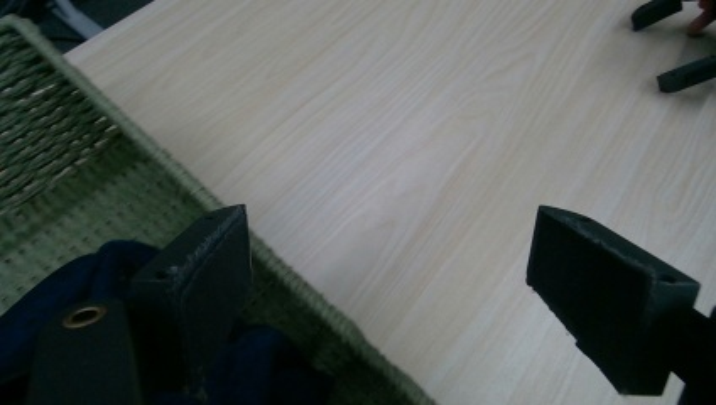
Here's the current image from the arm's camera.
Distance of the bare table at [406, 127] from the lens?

about 0.326 metres

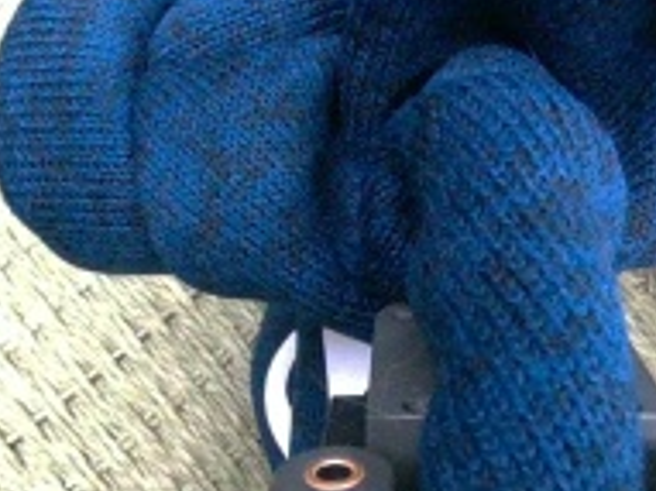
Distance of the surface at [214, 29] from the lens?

about 0.104 metres

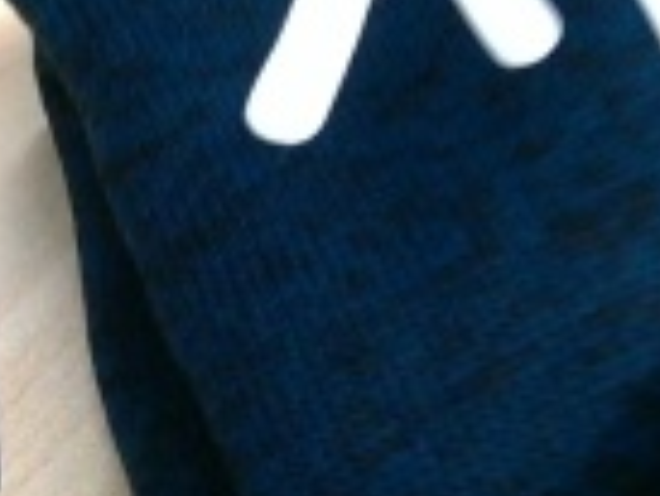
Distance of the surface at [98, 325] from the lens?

about 0.145 metres

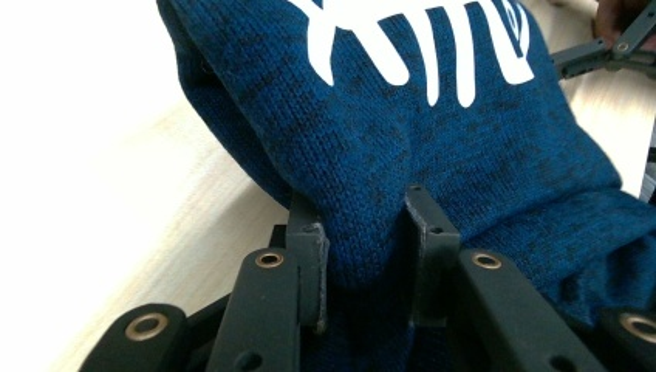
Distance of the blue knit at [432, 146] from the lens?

about 0.122 metres

